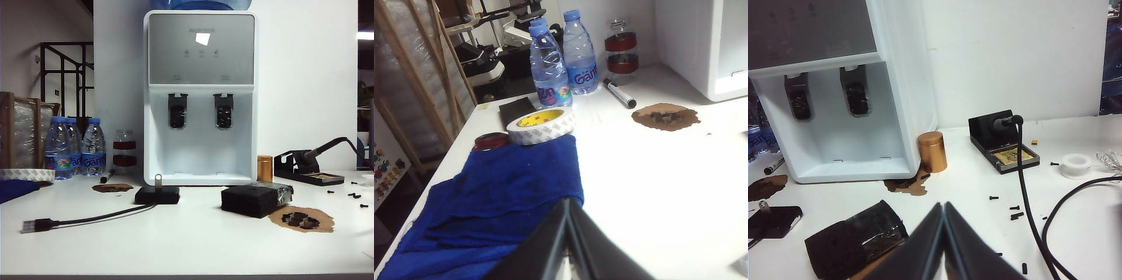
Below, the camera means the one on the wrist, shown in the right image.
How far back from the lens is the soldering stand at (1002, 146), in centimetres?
about 49.4 cm
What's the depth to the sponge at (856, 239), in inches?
about 11.5 in
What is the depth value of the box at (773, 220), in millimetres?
about 385 mm
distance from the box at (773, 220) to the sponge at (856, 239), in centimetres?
about 17.6 cm
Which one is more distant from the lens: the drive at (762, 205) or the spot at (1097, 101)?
the spot at (1097, 101)
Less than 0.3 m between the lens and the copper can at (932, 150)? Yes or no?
no
